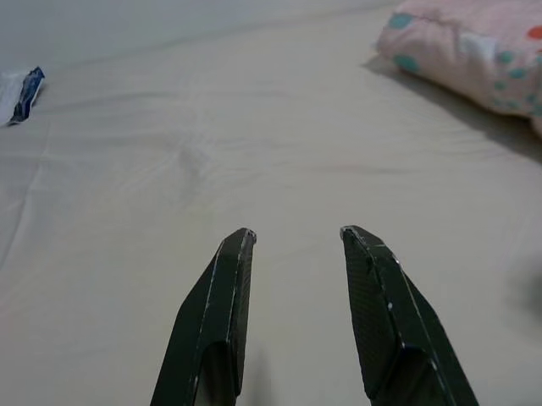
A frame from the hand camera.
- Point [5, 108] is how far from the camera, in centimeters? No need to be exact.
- 69cm
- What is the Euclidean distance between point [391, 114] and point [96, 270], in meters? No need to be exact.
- 0.40m
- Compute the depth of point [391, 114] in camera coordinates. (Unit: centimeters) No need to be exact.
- 46cm
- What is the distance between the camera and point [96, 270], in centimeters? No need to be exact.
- 35cm
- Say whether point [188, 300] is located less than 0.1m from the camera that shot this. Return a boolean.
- true
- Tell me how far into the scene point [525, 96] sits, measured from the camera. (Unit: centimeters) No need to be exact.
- 35cm
